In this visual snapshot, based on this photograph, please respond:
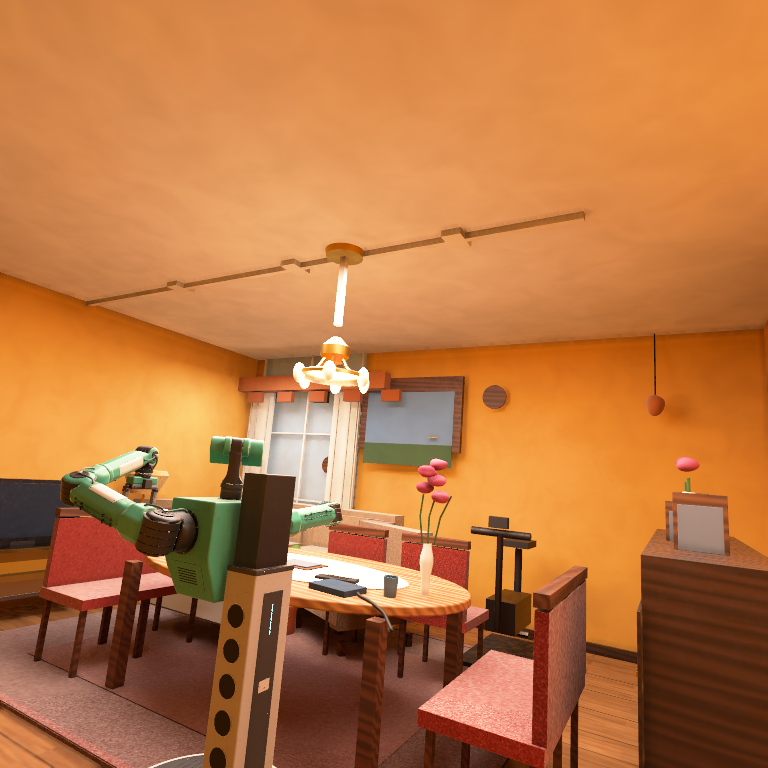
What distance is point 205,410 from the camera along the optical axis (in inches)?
234.59

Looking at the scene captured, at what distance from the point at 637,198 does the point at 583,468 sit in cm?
271.2

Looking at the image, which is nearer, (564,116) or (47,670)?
(564,116)

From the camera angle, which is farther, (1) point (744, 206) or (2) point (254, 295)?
(2) point (254, 295)

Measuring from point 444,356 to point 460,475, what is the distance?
1268mm

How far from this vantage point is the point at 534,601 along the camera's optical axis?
175.9 cm

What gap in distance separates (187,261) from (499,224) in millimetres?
2222

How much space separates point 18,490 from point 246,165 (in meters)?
3.293

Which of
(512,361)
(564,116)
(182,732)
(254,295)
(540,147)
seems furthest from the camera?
(512,361)

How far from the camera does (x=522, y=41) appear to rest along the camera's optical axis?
1.632m

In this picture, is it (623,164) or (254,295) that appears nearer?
(623,164)

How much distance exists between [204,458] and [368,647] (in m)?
4.364

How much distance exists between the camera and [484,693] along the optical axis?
206.2 cm

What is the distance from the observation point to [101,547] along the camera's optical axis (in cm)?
344.1

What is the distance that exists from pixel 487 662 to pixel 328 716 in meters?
0.920

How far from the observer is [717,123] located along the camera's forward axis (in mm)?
1917

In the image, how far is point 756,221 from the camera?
2.551 m

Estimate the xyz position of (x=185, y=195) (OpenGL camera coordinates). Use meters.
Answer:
(-1.077, 1.023, -2.737)

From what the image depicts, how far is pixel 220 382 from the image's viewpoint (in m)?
6.167

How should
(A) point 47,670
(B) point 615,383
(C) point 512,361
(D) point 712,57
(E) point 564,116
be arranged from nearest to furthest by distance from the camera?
(D) point 712,57 < (E) point 564,116 < (A) point 47,670 < (B) point 615,383 < (C) point 512,361

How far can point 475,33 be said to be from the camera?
5.305 ft

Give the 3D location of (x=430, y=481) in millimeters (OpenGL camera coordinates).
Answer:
(231, -485, -2508)

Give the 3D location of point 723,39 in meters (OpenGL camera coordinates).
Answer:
(1.056, 1.072, -1.569)
